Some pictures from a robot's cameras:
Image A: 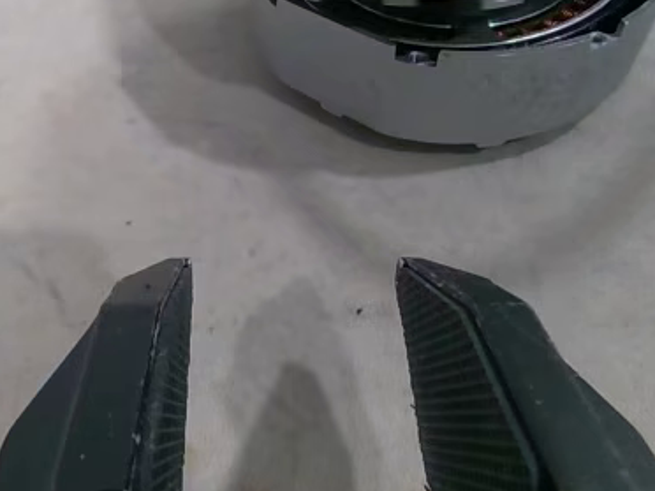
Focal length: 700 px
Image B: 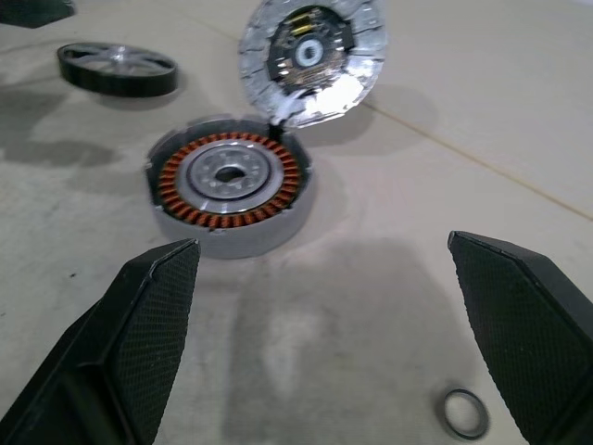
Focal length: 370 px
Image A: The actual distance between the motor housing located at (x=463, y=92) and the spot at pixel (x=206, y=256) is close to 2.3 in.
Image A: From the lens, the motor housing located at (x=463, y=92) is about 5.4 in away.
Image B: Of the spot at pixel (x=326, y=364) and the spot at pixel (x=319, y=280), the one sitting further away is the spot at pixel (x=319, y=280).
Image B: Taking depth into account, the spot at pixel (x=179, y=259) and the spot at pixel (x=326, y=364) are 3.8 in apart.
